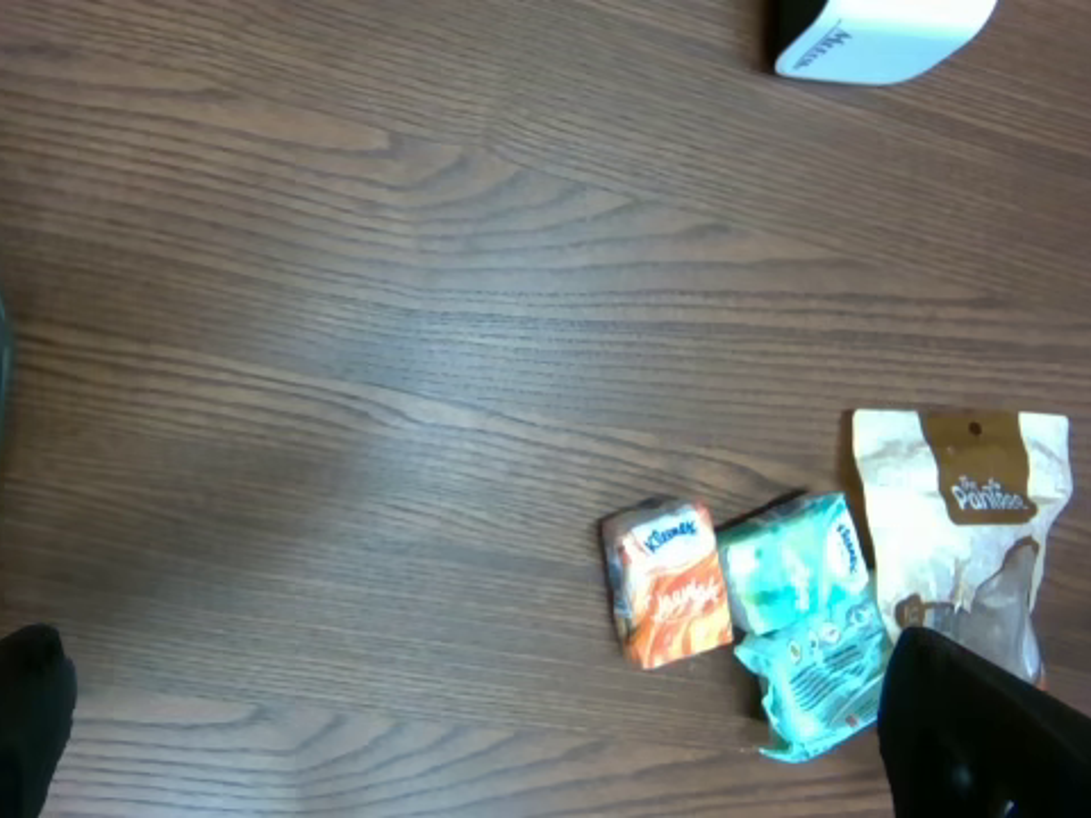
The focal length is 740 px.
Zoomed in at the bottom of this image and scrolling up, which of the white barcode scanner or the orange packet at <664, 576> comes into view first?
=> the orange packet
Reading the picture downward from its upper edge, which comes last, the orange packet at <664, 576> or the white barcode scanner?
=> the orange packet
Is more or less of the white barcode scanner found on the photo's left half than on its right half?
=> less
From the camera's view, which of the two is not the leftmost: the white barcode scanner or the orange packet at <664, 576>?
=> the white barcode scanner
